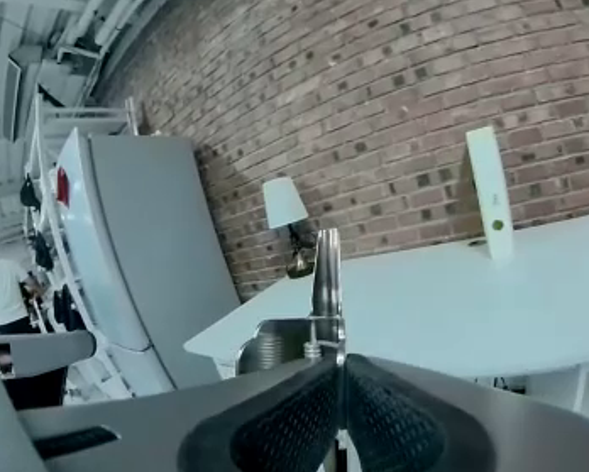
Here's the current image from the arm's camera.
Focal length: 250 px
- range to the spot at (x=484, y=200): 493 millimetres.
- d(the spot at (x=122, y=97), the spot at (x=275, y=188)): 1749 millimetres.
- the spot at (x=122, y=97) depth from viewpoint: 1721 millimetres.
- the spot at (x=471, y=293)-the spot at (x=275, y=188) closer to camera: The spot at (x=471, y=293).
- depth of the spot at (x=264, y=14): 938 millimetres.
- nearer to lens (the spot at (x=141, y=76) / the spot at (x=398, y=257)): The spot at (x=398, y=257).
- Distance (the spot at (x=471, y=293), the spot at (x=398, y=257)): 379 millimetres.
